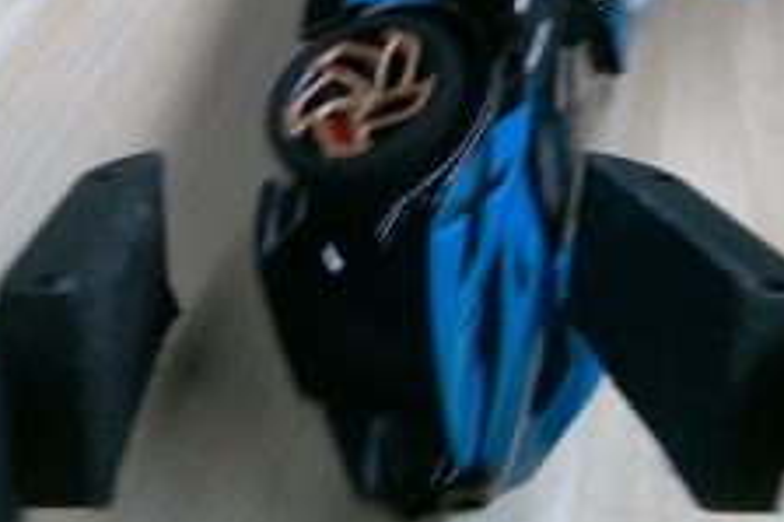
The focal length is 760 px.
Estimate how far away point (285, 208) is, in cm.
8.8
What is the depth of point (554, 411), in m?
0.093
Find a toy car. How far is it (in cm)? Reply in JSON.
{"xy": [414, 229], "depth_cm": 7.9}
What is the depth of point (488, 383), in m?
0.080
